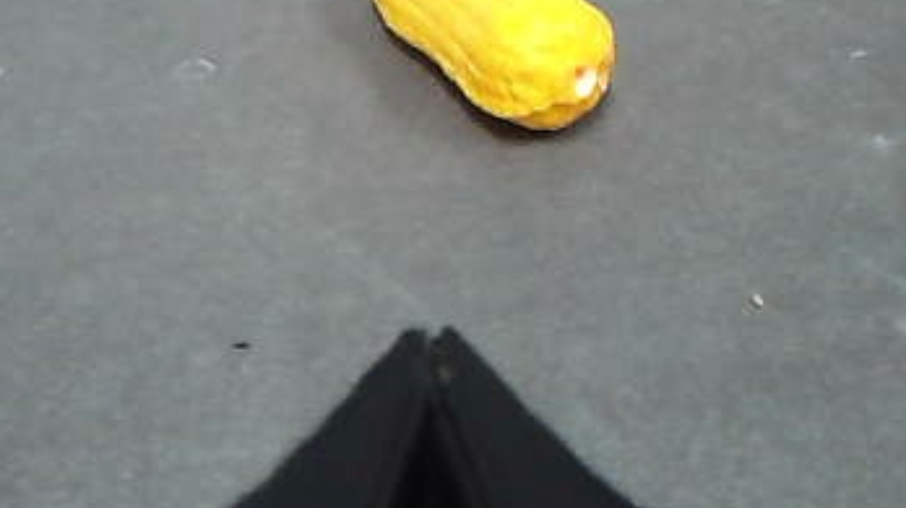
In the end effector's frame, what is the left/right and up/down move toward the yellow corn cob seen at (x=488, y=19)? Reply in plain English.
Aligning the claw with the yellow corn cob seen at (x=488, y=19) in the gripper's frame takes 1.7 centimeters right and 2.5 centimeters down.
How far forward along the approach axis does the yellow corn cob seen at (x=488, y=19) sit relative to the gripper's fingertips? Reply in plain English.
The fingertips would draw level with the yellow corn cob seen at (x=488, y=19) after a forward move of 24.8 centimeters.
